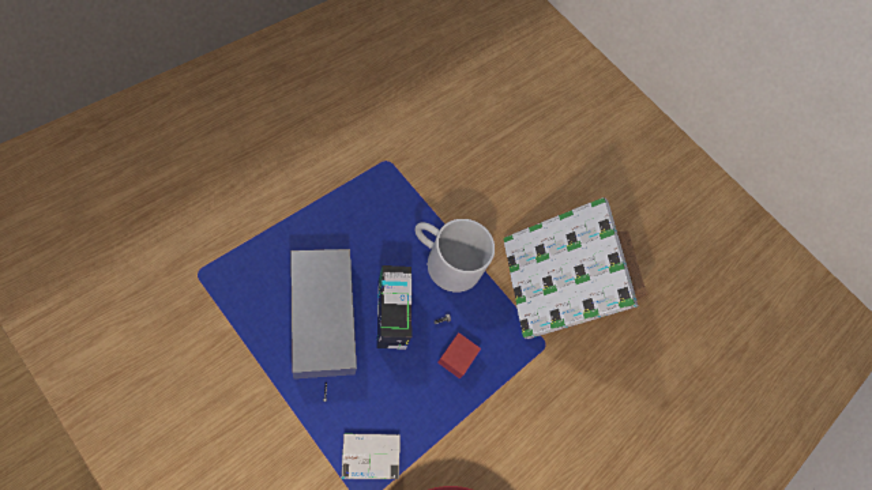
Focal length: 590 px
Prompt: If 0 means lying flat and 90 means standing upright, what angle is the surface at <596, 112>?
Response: Around 0°

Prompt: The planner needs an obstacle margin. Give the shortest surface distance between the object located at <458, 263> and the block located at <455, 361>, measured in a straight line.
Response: Around 7.1 centimeters

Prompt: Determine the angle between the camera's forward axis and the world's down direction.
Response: Around 27°

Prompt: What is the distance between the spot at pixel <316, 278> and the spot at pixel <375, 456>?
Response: Around 25.1 centimeters

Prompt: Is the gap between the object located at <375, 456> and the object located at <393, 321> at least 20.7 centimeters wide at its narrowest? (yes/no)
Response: No

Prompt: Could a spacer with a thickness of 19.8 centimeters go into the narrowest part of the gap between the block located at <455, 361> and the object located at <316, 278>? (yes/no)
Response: No

